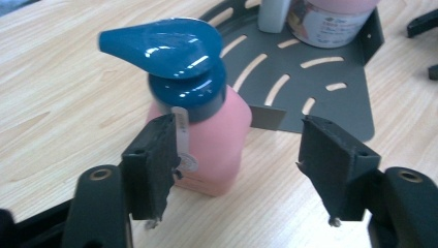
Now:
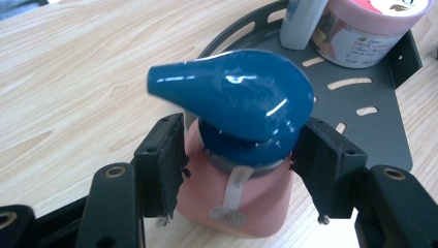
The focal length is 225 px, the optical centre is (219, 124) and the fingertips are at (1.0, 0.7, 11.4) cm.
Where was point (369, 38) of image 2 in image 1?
[335, 18]
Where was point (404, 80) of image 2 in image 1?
[370, 56]
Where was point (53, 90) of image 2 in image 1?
[50, 76]
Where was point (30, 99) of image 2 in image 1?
[30, 85]
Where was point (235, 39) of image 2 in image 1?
[215, 24]
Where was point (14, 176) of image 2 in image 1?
[19, 149]
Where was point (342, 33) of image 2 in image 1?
[311, 14]
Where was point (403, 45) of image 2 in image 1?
[370, 24]
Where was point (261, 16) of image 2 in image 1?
[238, 1]
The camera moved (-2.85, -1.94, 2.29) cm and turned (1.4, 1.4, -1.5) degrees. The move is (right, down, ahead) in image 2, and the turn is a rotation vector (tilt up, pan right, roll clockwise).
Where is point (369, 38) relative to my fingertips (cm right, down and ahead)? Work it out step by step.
In image 1: (335, 18)
Lens distortion: small
With the camera's turn undone = (335, 18) rotated by (-1.4, -1.4, 1.5) degrees = (330, 29)
Parallax in x = 330 - 369 = -39 px
Pixels from centre = 330 - 219 = 111 px
Depth = (focal length × move right - pixels from centre × move ahead) / parallax = (225 × (-2.85) - 111 × 2.29) / (-39) = (-641.25 - 254.19) / (-39) = -895.44 / (-39) = 23.0 cm
Right of the camera ≈ 15.6 cm
Down from the camera ≈ -8.8 cm
Offset = (right, down, depth) - fingertips = (15.6, -8.8, 23.0) - (1.0, 0.7, 11.4) = (14.6, -9.5, 11.6) cm
Would the fingertips close on that exact spot? no
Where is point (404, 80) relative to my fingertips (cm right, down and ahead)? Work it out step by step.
In image 1: (370, 56)
Lens distortion: small
With the camera's turn undone = (370, 56) rotated by (-1.4, -1.4, 1.5) degrees = (363, 67)
Parallax in x = 363 - 404 = -41 px
Pixels from centre = 363 - 219 = 144 px
Depth = (focal length × move right - pixels from centre × move ahead) / parallax = (225 × (-2.85) - 144 × 2.29) / (-41) = (-641.25 - 329.76) / (-41) = -971.01 / (-41) = 23.7 cm
Right of the camera ≈ 19.7 cm
Down from the camera ≈ -4.7 cm
Offset = (right, down, depth) - fingertips = (19.7, -4.7, 23.7) - (1.0, 0.7, 11.4) = (18.7, -5.4, 12.3) cm
Would the fingertips close on that exact spot? no
